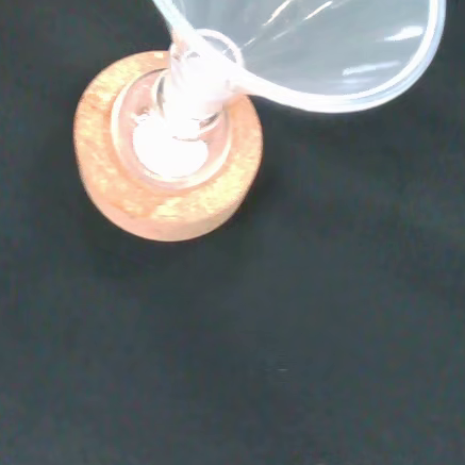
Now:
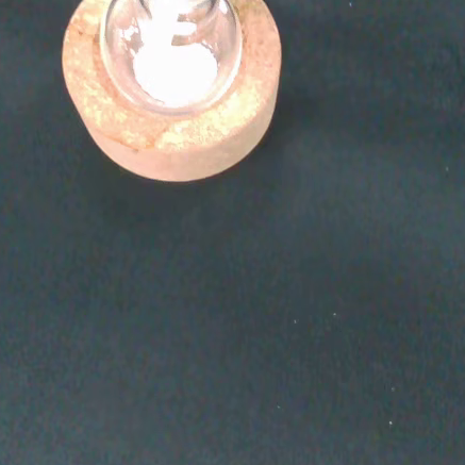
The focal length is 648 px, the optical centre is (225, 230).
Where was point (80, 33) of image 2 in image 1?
[92, 107]
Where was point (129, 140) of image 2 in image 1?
[128, 208]
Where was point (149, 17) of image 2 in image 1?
[161, 115]
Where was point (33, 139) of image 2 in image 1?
[36, 189]
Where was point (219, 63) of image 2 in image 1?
[211, 152]
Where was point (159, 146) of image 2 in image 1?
[153, 216]
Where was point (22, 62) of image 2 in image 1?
[33, 117]
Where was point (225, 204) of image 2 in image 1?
[198, 266]
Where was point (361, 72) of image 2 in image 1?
[323, 166]
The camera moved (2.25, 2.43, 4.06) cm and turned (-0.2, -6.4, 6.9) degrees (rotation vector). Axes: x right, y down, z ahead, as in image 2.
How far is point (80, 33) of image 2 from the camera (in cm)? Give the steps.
Same point in image 1: (92, 107)
Lens distortion: small
With the camera's turn undone = (92, 107) rotated by (0.2, 6.4, -6.9) degrees = (152, 119)
Parallax in y = 119 − 33 = 86 px
Pixels from centre = 119 − 230 = -111 px
Depth = (focal length × move down − pixels from centre × move ahead) ÷ parallax = (648 × 2.43 − (-111) × 4.06) ÷ 86 = (1574.64 − (-450.66)) ÷ 86 = 2025.3 ÷ 86 = 23.6 cm
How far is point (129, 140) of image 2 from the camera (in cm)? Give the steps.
Same point in image 1: (128, 208)
Lens distortion: small
With the camera's turn undone = (128, 208) rotated by (0.2, 6.4, -6.9) degrees = (199, 213)
Parallax in y = 213 − 140 = 73 px
Pixels from centre = 213 − 230 = -17 px
Depth = (focal length × move down − pixels from centre × move ahead) ÷ parallax = (648 × 2.43 − (-17) × 4.06) ÷ 73 = (1574.64 − (-69.02)) ÷ 73 = 1643.66 ÷ 73 = 22.5 cm
